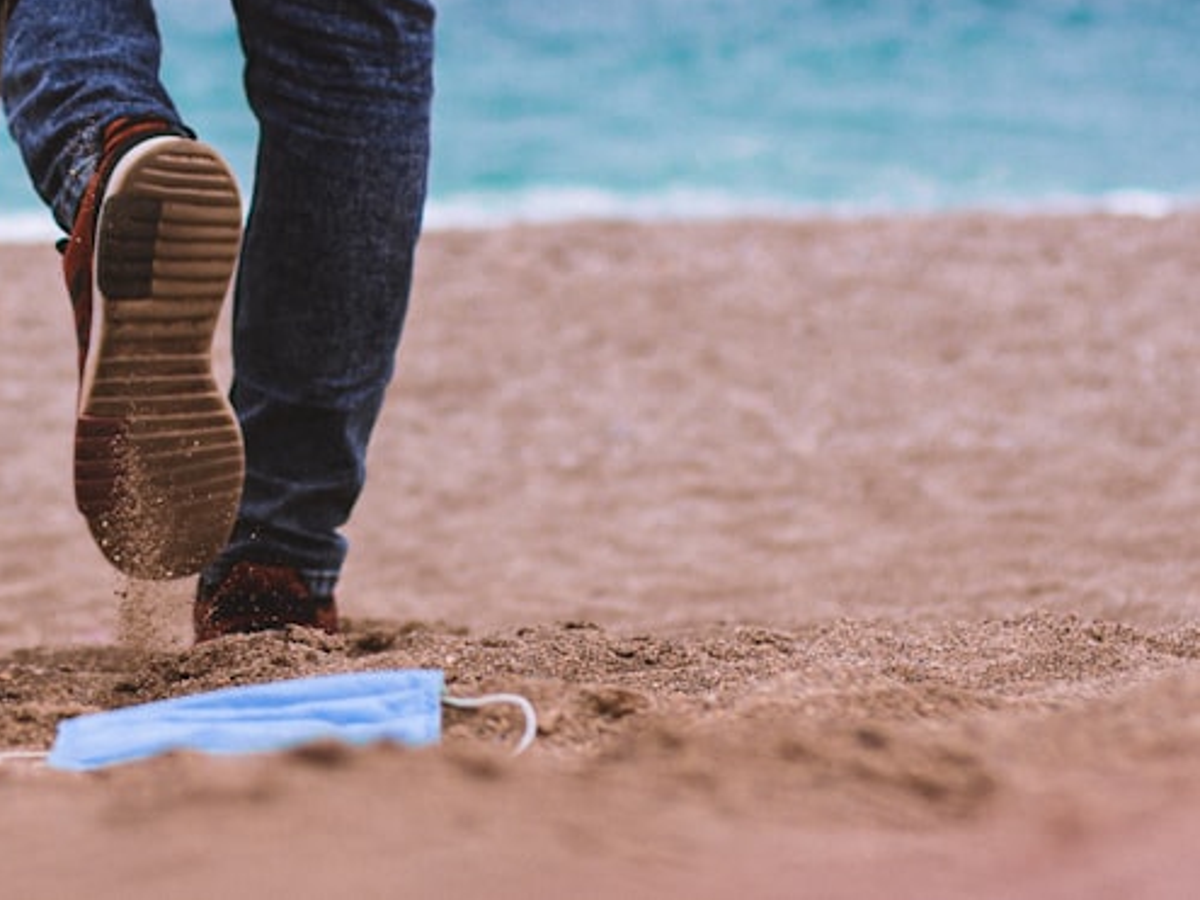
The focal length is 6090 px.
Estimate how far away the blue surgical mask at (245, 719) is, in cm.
315.4
